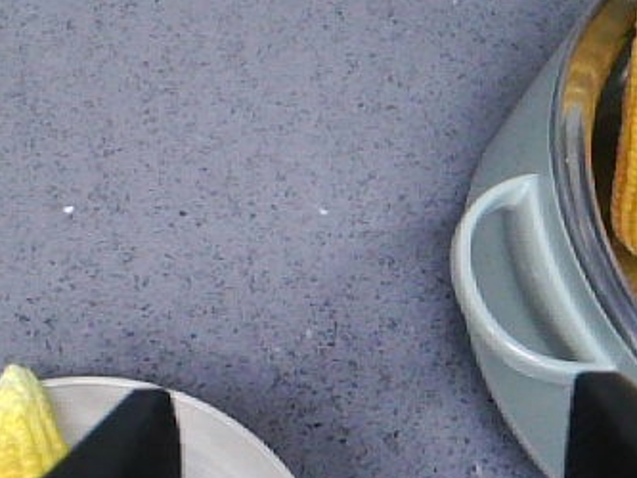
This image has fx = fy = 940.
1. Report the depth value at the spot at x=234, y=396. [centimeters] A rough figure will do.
40cm
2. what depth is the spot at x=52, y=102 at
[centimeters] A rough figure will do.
45cm
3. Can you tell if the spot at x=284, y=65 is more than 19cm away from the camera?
Yep
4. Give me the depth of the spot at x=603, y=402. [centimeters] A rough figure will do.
11cm
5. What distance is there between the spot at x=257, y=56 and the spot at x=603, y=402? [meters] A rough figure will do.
0.39m
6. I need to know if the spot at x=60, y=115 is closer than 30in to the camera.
Yep
